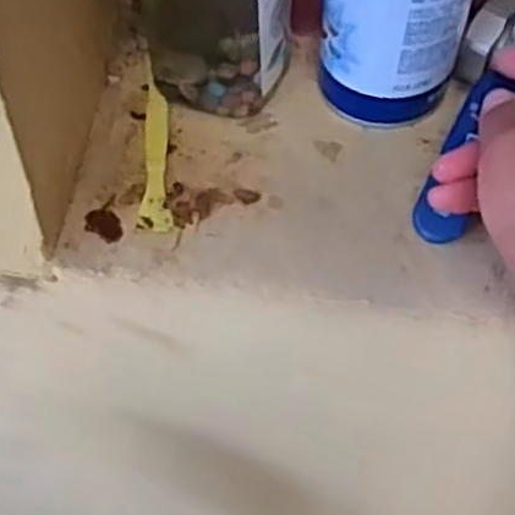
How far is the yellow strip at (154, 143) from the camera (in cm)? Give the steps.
Edges: (148, 53), (148, 231)
Actual size ≈ 8.7 cm
Size in the image = 231 - 53 = 178 px
Focal length ≈ 850 px
Depth = focal length × actual size / size in the image = 850 × 8.7 / 178 = 41.5 cm
